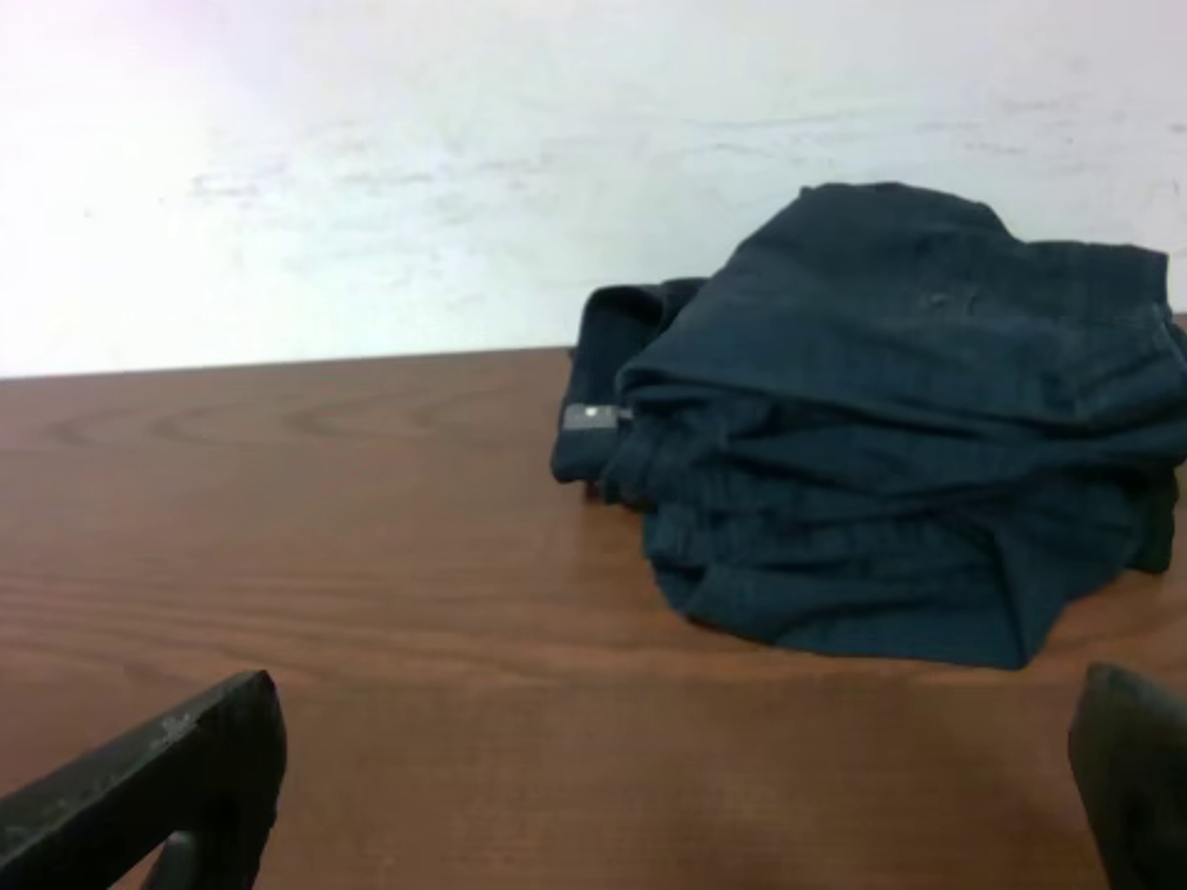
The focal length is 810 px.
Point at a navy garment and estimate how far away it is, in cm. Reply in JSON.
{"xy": [901, 411], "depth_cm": 34.1}
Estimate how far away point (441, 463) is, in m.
0.494
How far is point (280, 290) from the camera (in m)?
0.639
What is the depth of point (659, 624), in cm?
35.2
